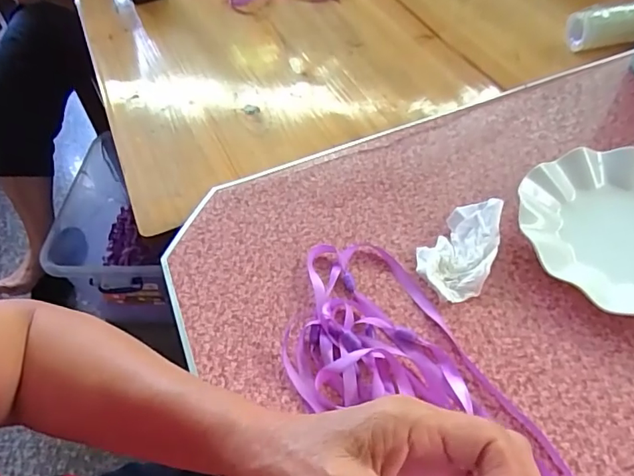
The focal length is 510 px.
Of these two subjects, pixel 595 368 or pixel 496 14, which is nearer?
pixel 595 368

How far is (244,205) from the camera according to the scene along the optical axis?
0.504 metres

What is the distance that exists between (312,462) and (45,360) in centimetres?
20.5

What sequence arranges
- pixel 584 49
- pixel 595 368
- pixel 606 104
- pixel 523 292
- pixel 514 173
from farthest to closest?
pixel 584 49 > pixel 606 104 > pixel 514 173 > pixel 523 292 > pixel 595 368

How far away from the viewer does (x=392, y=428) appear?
230 millimetres

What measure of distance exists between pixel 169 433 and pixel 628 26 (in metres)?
0.690

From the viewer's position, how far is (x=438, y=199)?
49.1 centimetres

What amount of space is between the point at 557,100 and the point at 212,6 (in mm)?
552

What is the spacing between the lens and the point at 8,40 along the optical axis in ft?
3.765

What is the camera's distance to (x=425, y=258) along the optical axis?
1.443 ft

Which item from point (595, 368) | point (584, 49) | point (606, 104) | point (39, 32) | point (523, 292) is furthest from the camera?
point (39, 32)

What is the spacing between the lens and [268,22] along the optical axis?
0.780m

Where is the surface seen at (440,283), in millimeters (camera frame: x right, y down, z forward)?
(103, 38, 425)

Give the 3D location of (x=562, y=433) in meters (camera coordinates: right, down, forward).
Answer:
(0.168, 0.134, 0.352)

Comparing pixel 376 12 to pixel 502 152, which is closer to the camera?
pixel 502 152

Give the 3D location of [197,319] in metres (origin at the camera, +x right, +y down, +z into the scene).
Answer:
(-0.100, 0.068, 0.424)

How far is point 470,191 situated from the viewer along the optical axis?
19.46 inches

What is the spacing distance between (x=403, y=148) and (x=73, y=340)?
35.5cm

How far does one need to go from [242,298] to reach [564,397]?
0.258 metres

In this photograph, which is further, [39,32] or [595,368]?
[39,32]

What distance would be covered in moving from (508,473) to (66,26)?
1283mm

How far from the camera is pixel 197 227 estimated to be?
489 mm

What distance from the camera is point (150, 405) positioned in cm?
29.9
